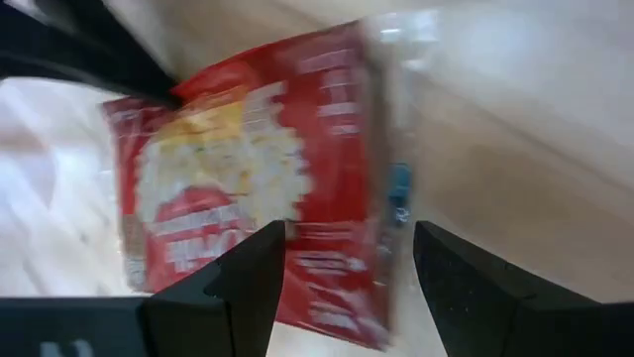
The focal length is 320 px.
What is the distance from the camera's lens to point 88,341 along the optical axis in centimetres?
3.5

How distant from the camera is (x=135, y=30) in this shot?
0.171 metres

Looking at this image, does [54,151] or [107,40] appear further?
[54,151]

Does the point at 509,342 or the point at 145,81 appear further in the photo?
the point at 145,81

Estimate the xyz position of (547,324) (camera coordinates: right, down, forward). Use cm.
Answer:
(3.7, 2.3, 5.2)

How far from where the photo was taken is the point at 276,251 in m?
0.090

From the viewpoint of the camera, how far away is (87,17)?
0.149 m

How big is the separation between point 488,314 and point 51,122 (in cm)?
29.3

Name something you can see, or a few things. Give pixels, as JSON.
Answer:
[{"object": "bag", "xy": [249, 178]}]

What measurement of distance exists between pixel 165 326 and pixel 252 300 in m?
0.033

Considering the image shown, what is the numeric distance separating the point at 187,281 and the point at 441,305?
0.212 feet

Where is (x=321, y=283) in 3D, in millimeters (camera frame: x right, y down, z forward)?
(0, 37, 117)

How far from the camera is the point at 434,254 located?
0.089m

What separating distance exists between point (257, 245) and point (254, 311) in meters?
0.017

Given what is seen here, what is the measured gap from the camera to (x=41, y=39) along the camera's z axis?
0.136 metres

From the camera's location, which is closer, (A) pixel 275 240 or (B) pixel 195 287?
(B) pixel 195 287

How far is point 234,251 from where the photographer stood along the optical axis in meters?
0.081

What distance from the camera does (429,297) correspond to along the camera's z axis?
9.3 centimetres
